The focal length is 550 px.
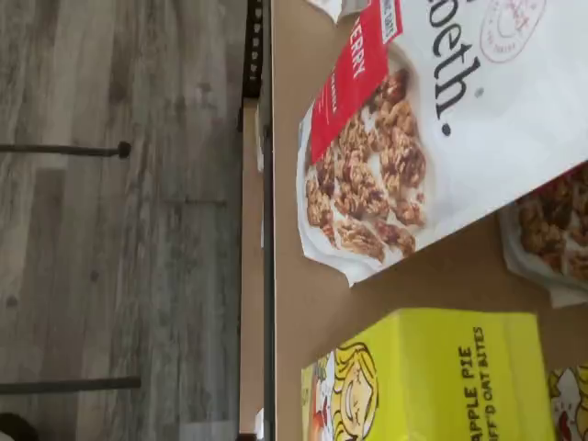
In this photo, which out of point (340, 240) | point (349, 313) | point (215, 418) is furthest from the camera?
point (215, 418)

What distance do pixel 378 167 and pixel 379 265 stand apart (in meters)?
0.066

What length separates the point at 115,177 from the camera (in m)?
1.130

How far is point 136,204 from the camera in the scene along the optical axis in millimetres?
1113

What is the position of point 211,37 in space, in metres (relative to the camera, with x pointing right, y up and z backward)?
(-0.209, 0.449, -1.295)

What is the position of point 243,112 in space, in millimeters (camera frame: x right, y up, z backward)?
(-123, 247, -1160)

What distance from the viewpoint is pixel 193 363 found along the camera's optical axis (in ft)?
3.323

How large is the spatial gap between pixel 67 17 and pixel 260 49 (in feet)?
1.786

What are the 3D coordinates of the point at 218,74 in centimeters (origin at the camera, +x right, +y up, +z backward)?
(-18.9, 35.2, -125.8)

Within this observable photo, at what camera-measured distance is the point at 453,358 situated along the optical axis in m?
0.169

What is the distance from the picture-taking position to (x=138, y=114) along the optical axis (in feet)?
3.910

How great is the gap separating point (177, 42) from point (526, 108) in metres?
1.221

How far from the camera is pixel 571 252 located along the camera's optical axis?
302mm

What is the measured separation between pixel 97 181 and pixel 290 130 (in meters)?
0.852

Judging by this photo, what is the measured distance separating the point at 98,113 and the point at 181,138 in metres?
0.180

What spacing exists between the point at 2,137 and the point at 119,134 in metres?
0.229

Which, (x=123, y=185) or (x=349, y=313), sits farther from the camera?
(x=123, y=185)

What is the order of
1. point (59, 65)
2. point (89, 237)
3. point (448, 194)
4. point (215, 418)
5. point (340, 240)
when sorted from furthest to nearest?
point (59, 65) > point (89, 237) > point (215, 418) > point (340, 240) > point (448, 194)

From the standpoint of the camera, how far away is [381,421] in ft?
0.584

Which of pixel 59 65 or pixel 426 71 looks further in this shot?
pixel 59 65

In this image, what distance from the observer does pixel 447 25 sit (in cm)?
21.7

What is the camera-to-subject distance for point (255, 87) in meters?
1.110

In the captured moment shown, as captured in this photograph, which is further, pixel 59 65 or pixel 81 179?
pixel 59 65
